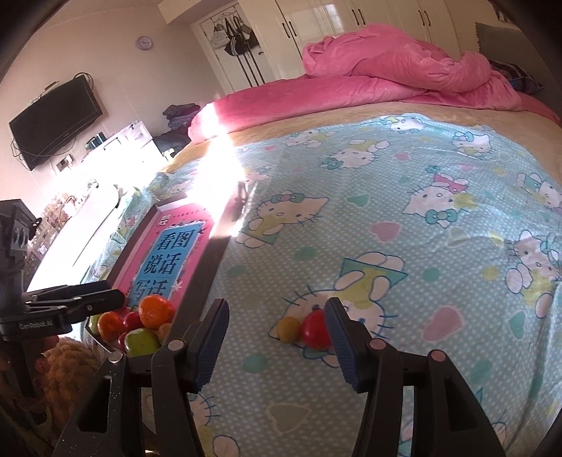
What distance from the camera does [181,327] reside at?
0.185m

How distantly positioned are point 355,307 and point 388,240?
0.081 m

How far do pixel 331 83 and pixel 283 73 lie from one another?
6.749 feet

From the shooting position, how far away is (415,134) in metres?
0.341

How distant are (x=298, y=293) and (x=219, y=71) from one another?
3.639 meters

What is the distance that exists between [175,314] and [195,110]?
2377 mm

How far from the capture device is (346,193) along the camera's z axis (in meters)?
0.276

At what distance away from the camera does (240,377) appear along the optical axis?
0.501 feet

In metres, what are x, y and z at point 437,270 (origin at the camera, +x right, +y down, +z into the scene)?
(0.143, 0.035, 0.157)

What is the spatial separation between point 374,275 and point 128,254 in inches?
15.99

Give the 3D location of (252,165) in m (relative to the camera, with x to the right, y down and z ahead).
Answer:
(-0.060, -0.134, 0.443)

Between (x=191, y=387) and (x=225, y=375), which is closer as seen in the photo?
(x=191, y=387)

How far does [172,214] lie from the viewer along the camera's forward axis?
396mm

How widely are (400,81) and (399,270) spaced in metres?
0.616

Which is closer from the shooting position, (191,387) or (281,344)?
(191,387)

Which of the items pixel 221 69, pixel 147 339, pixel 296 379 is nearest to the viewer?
pixel 296 379

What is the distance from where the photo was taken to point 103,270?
1.199ft

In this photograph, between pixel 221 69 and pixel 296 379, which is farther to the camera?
pixel 221 69

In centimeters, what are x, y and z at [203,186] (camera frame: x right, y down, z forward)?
(-17.0, -9.6, 45.2)

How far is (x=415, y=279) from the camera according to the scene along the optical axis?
0.531 ft

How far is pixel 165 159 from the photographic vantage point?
1523mm

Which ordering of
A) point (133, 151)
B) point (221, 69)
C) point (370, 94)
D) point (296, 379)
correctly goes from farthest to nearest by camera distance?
point (221, 69)
point (133, 151)
point (370, 94)
point (296, 379)

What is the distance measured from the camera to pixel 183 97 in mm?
2091
